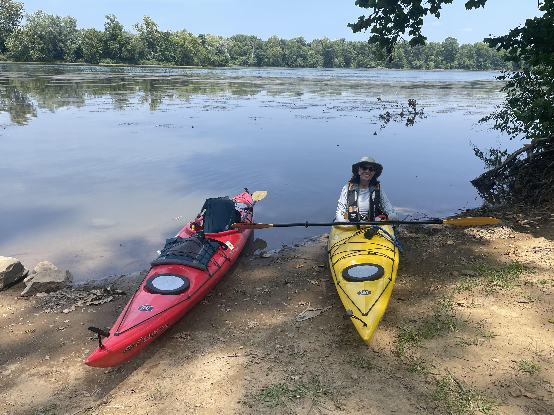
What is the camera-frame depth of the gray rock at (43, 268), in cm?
492.2
